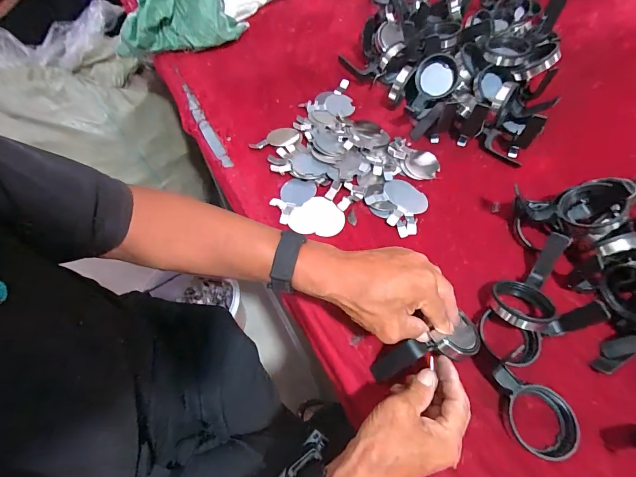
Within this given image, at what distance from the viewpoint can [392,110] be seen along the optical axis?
2.138 ft

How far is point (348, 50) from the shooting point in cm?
74.6

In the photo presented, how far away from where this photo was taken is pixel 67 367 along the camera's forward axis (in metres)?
0.321

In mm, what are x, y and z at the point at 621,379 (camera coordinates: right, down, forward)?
(373, 174, 419)

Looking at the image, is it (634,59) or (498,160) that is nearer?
(498,160)

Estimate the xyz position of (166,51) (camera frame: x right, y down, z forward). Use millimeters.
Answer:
(-318, -393, 717)

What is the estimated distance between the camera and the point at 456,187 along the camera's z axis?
0.559m

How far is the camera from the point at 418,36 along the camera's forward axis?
2.134 ft

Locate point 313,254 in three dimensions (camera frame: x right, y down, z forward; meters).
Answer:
(-0.005, 0.017, 0.353)

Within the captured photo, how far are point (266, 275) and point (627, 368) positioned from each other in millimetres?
465

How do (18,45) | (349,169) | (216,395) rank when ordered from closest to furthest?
(216,395) → (349,169) → (18,45)

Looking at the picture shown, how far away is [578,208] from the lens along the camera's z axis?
0.489 metres

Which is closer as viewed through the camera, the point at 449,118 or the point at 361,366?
the point at 361,366

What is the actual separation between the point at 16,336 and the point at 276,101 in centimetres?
54.3

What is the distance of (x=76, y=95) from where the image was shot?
84.7cm

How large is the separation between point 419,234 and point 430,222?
0.028 meters

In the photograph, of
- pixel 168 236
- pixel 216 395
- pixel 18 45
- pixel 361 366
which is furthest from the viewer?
pixel 18 45

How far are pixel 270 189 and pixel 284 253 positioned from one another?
223mm

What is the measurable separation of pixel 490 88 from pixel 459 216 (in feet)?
0.911

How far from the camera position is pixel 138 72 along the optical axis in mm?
957

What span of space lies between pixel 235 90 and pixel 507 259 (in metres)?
0.581

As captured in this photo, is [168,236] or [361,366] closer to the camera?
[168,236]

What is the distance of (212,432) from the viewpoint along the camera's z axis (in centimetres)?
45.9
